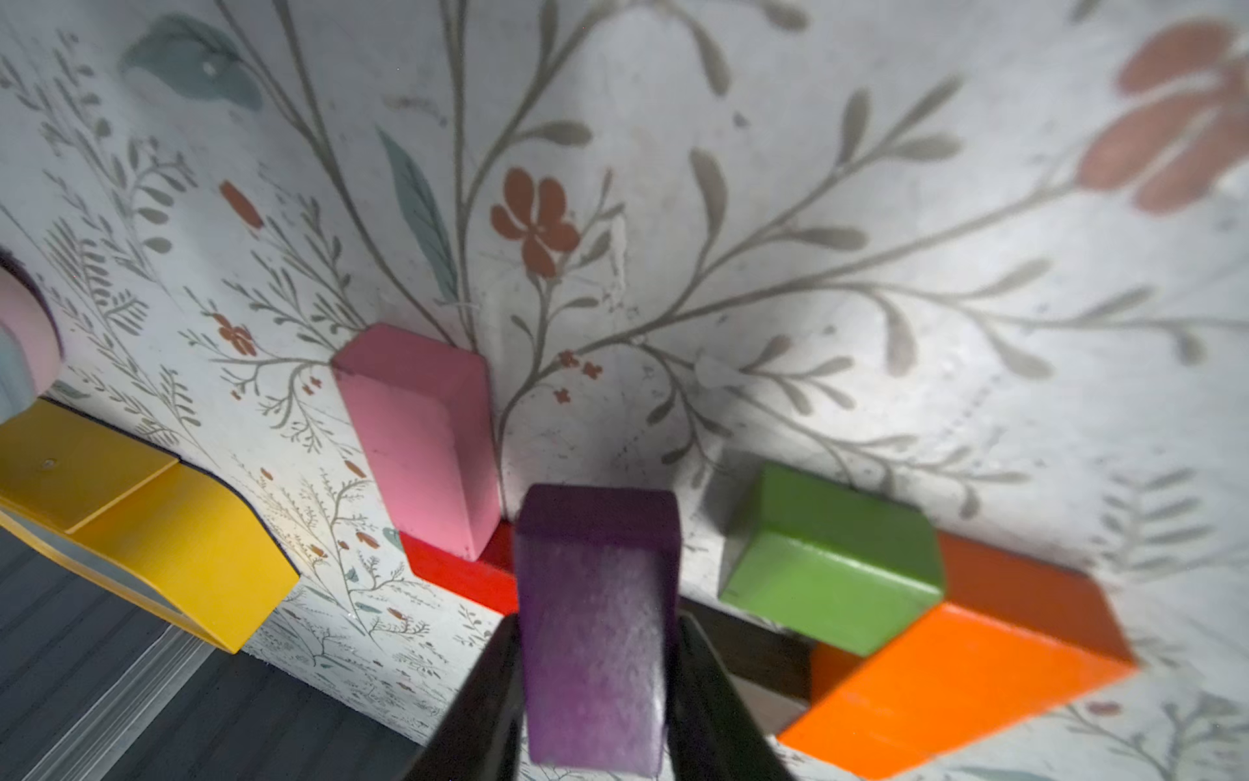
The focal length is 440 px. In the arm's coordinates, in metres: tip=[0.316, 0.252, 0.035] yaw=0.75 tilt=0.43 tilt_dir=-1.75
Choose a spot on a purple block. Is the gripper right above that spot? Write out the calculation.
Purple block: at (596, 543)
Going straight down, the gripper lands at: (609, 633)
Gap right in the picture ≈ -0.003 m
Gap up in the picture ≈ 0.032 m
Picture right, in the arm's axes = (cos(yaw), sin(yaw)) = (cos(0.75), sin(0.75)) = (0.732, 0.682)
Picture up, in the arm's axes = (-sin(yaw), cos(yaw)) = (-0.682, 0.732)
Move = gap right × picture right + gap up × picture up = -0.003 × (0.732, 0.682) + 0.032 × (-0.682, 0.732) = (-0.024, 0.021) m
Goal = tip + move = (0.316, 0.252) + (-0.024, 0.021) = (0.292, 0.273) m
Length of the move = √((-0.024)² + 0.021²) = 0.032 m
Lined up (within 0.02 m)? 0.032 ≥ 0.02, so no
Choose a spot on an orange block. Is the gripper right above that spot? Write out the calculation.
Orange block: at (1021, 641)
Going straight down, the gripper lands at: (609, 633)
Gap right in the picture ≈ 0.068 m
Gap up in the picture ≈ 0.023 m
Picture right, in the arm's axes = (cos(yaw), sin(yaw)) = (cos(0.75), sin(0.75)) = (0.732, 0.682)
Picture up, in the arm's axes = (-sin(yaw), cos(yaw)) = (-0.682, 0.732)
Move = gap right × picture right + gap up × picture up = 0.068 × (0.732, 0.682) + 0.023 × (-0.682, 0.732) = (0.034, 0.063) m
Goal = tip + move = (0.316, 0.252) + (0.034, 0.063) = (0.350, 0.315) m
Length of the move = √(0.034² + 0.063²) = 0.072 m
Lined up (within 0.02 m)? 0.072 ≥ 0.02, so no
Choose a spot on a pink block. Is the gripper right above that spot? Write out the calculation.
Pink block: at (414, 388)
Going straight down, the gripper lands at: (609, 633)
Gap right in the picture ≈ -0.046 m
Gap up in the picture ≈ 0.043 m
Picture right, in the arm's axes = (cos(yaw), sin(yaw)) = (cos(0.75), sin(0.75)) = (0.732, 0.682)
Picture up, in the arm's axes = (-sin(yaw), cos(yaw)) = (-0.682, 0.732)
Move = gap right × picture right + gap up × picture up = -0.046 × (0.732, 0.682) + 0.043 × (-0.682, 0.732) = (-0.063, 0.000) m
Goal = tip + move = (0.316, 0.252) + (-0.063, 0.000) = (0.253, 0.252) m
Length of the move = √((-0.063)² + 0.000²) = 0.063 m
Lined up (within 0.02 m)? 0.063 ≥ 0.02, so no
